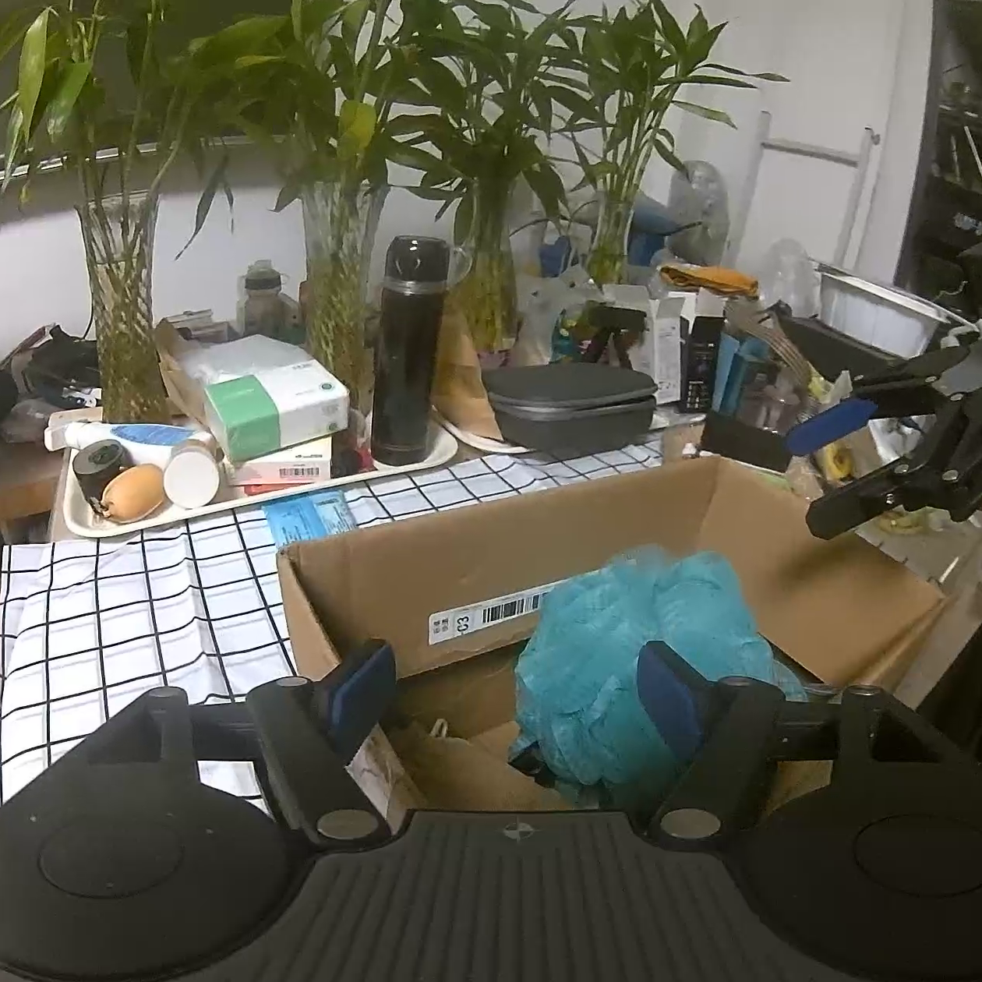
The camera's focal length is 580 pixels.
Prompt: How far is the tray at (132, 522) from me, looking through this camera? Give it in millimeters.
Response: Close to 444 mm.

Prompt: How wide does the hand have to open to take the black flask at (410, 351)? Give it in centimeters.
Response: Somewhere near 6.1 cm.

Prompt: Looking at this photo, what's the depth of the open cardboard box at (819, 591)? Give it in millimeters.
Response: I'd say 291 mm.

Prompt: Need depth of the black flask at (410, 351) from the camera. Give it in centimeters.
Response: The depth is 55.5 cm.

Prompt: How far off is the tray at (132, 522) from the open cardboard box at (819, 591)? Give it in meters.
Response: About 0.545 m.

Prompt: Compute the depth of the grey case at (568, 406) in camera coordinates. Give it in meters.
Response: That's 0.631 m.

